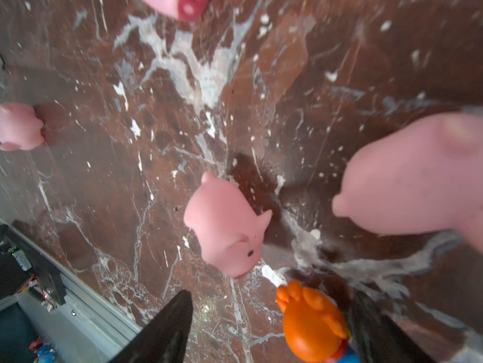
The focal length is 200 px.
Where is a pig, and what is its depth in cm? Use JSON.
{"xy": [226, 224], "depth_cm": 9.0}
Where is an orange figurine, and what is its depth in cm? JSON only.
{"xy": [312, 327], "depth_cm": 9.0}
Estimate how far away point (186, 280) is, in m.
0.166
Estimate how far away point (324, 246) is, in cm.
10.1
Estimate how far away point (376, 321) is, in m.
0.072
